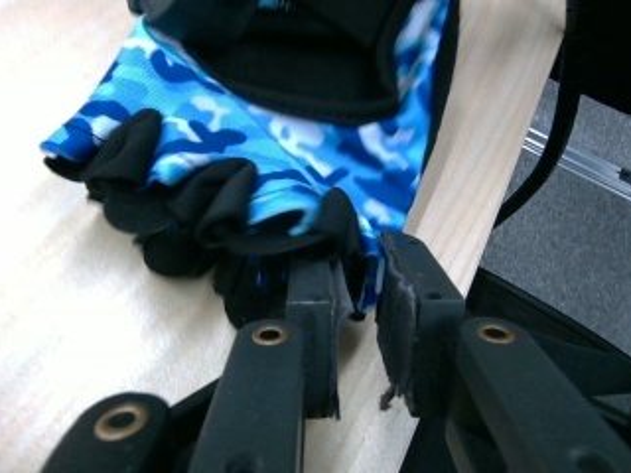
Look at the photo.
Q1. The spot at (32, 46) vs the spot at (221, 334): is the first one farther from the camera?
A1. yep

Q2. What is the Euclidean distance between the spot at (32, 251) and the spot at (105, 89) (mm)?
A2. 55 mm

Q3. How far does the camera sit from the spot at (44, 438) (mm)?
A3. 95 mm

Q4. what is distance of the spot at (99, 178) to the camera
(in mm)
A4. 82 mm

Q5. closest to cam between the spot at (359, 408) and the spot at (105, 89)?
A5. the spot at (105, 89)

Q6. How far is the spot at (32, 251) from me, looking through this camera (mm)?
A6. 114 mm

